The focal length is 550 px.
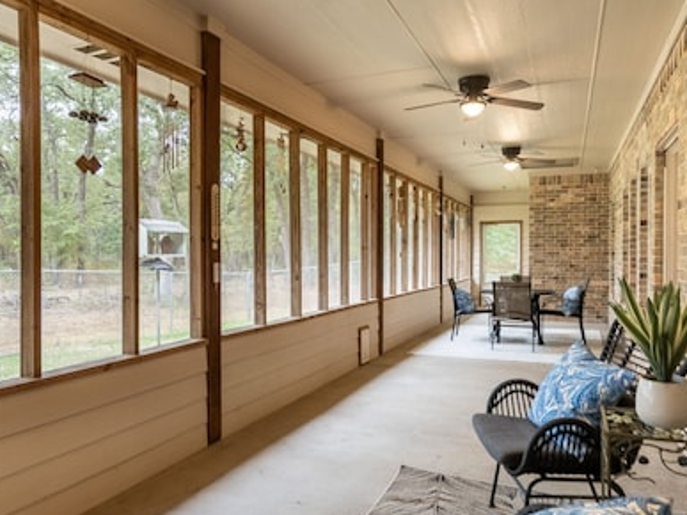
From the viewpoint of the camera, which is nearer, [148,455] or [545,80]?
[148,455]

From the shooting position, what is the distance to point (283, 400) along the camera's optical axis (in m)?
4.54

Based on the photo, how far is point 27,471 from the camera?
2.43 meters

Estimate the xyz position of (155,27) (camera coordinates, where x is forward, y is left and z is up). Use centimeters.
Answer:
(318, 109, 133)

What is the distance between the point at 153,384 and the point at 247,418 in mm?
1084

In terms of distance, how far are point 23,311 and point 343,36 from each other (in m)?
2.66

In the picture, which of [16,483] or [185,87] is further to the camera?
[185,87]

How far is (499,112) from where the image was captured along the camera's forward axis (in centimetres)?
588

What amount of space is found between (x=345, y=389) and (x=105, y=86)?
3302 mm

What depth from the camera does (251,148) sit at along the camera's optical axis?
4.39m

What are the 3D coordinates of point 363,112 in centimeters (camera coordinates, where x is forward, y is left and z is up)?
(592, -21, 156)

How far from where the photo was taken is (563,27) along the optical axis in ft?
12.1

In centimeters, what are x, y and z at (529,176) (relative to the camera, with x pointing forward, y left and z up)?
(1063, -362, 156)

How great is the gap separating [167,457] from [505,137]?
5.73 m

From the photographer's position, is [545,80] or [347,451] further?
[545,80]

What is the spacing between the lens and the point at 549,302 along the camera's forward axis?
979cm

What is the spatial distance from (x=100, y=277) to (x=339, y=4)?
214 cm

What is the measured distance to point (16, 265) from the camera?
249 cm

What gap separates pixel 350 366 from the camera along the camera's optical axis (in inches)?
232

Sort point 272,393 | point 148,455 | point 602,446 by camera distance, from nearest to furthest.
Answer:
point 602,446
point 148,455
point 272,393

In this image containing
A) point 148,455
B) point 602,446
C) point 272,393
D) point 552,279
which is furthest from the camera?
point 552,279

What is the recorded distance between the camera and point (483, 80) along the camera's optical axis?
457 centimetres

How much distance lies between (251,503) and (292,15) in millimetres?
2894
